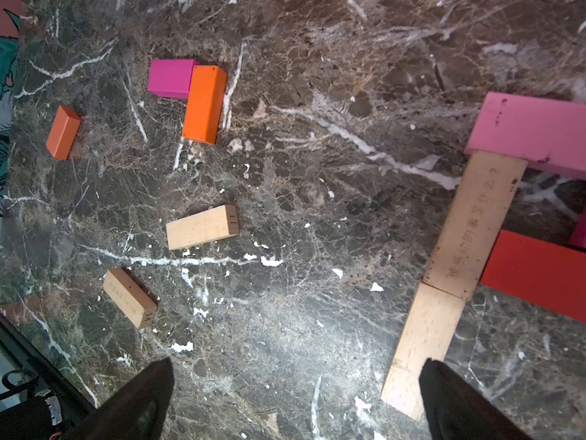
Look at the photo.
1. Which object lies further away from the lens, the spot at x=212, y=278 or the spot at x=377, y=421?
[1] the spot at x=212, y=278
[2] the spot at x=377, y=421
1
2. Which is nearer to the camera, would you say: the spot at x=570, y=251 or the spot at x=9, y=310?
[1] the spot at x=570, y=251
[2] the spot at x=9, y=310
1
3. Report the depth value at the spot at x=110, y=181.
[1] 31.4 centimeters
[2] 54.9 centimeters
1
4. Can you tell if the spot at x=403, y=158 is closer to the camera than the spot at x=181, y=144?
[1] Yes
[2] No
1
